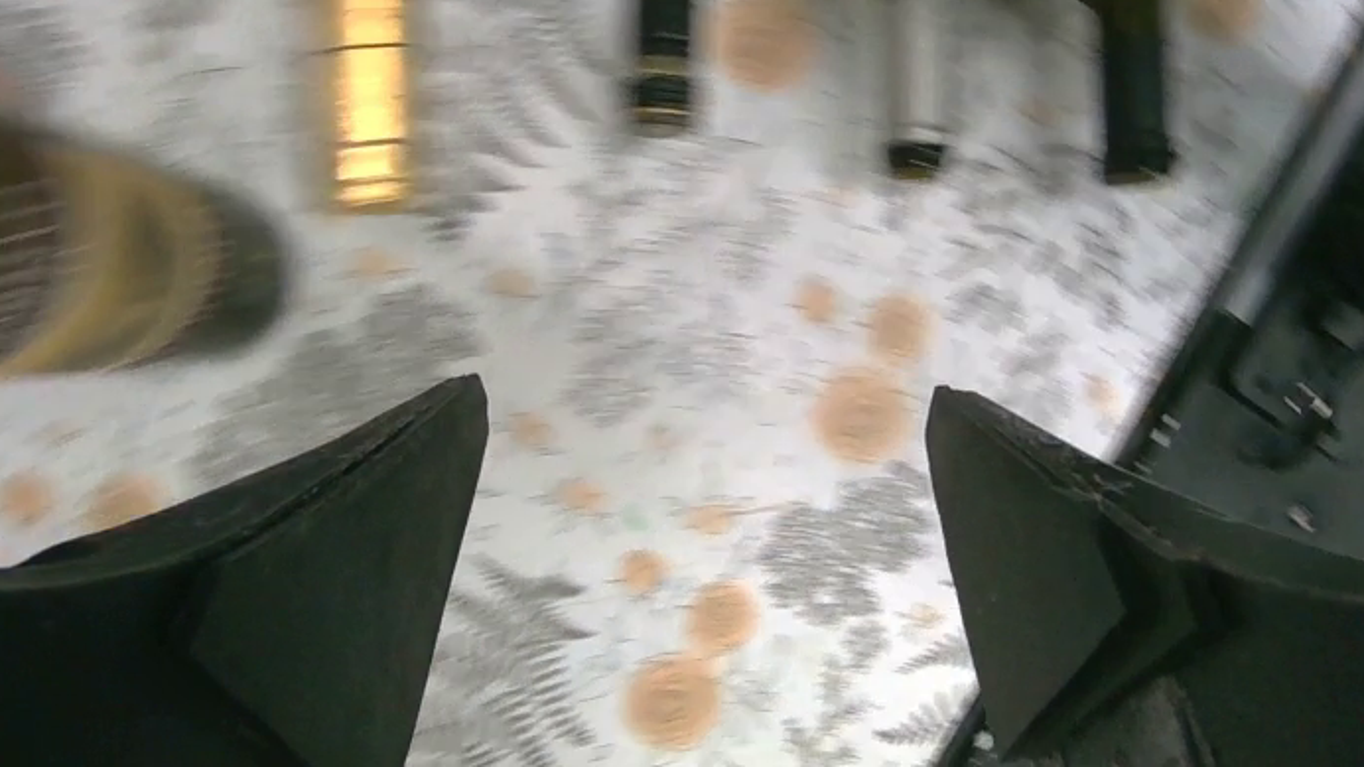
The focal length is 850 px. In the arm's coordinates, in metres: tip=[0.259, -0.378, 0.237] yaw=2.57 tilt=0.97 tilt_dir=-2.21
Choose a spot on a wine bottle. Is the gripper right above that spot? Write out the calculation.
Wine bottle: pixel (71, 263)
Where the gripper would land: (658, 392)
Offset right in the picture ≈ -0.151 m
Offset up in the picture ≈ 0.034 m
Picture right, in the arm's axes = (cos(yaw), sin(yaw)) = (cos(2.57), sin(2.57)) = (-0.841, 0.541)
Picture up, in the arm's axes = (-sin(yaw), cos(yaw)) = (-0.541, -0.841)
Move = offset right × picture right + offset up × picture up = -0.151 × (-0.841, 0.541) + 0.034 × (-0.541, -0.841) = (0.109, -0.110) m
Goal = tip + move = (0.259, -0.378) + (0.109, -0.110) = (0.368, -0.488) m
Length of the move = √(0.109² + (-0.110)²) = 0.155 m
Lined up (within 0.02 m)? 0.155 ≥ 0.02, so no
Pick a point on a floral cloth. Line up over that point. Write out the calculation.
Floral cloth: pixel (710, 302)
Where the gripper would land: (658, 392)
Offset right in the picture ≈ 0.022 m
Offset up in the picture ≈ 0.039 m
Picture right, in the arm's axes = (cos(yaw), sin(yaw)) = (cos(2.57), sin(2.57)) = (-0.841, 0.541)
Picture up, in the arm's axes = (-sin(yaw), cos(yaw)) = (-0.541, -0.841)
Move = offset right × picture right + offset up × picture up = 0.022 × (-0.841, 0.541) + 0.039 × (-0.541, -0.841) = (-0.040, -0.021) m
Goal = tip + move = (0.259, -0.378) + (-0.040, -0.021) = (0.219, -0.399) m
Length of the move = √((-0.040)² + (-0.021)²) = 0.045 m
Lined up to begin with (within 0.02 m)? 0.045 ≥ 0.02, so no
